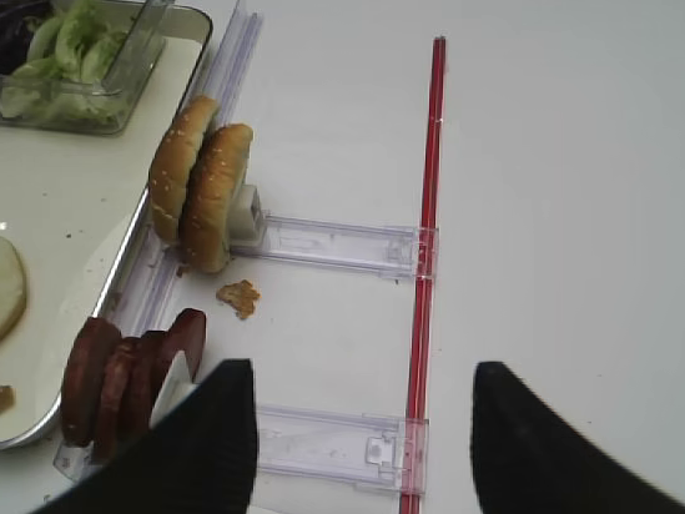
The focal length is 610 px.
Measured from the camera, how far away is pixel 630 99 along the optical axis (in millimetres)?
487

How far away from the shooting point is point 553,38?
0.530 metres

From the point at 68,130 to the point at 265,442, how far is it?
27.6 centimetres

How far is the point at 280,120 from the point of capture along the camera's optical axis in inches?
18.42

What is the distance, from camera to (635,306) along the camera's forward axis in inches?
15.04

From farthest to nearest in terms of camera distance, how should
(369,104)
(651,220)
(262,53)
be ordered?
(262,53) → (369,104) → (651,220)

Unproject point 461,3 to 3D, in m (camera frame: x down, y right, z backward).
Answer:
(-0.235, 0.110, -0.557)

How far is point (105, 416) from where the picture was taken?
28.5cm

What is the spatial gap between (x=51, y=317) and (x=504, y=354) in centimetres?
27.0

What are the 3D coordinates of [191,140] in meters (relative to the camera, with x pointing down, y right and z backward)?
(-0.062, -0.080, -0.324)

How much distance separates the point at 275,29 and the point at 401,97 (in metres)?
0.134

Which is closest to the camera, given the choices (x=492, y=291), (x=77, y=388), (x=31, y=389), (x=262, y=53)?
(x=77, y=388)

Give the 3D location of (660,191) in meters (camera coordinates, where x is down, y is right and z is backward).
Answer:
(-0.047, 0.230, -0.434)

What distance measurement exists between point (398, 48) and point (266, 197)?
196 mm

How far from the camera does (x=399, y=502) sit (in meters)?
0.317

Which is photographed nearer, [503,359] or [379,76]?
[503,359]

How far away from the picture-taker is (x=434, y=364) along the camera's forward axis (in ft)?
1.176

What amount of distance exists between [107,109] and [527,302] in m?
0.315

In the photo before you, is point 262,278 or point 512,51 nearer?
point 262,278

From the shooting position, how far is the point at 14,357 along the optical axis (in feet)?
1.171

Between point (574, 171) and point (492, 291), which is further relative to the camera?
point (574, 171)

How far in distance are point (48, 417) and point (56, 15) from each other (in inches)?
12.96

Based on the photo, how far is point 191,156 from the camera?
1.064 feet
